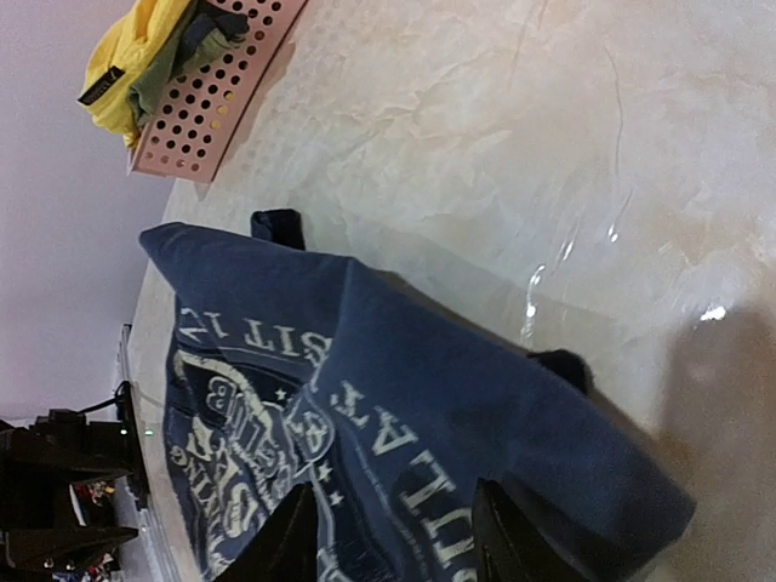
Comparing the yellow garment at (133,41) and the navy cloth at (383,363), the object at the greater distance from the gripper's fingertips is the yellow garment.
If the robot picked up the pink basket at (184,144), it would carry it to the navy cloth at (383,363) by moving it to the right in the frame.
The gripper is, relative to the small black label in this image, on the right.
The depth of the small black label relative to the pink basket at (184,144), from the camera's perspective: closer.
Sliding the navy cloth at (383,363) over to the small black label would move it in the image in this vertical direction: up.
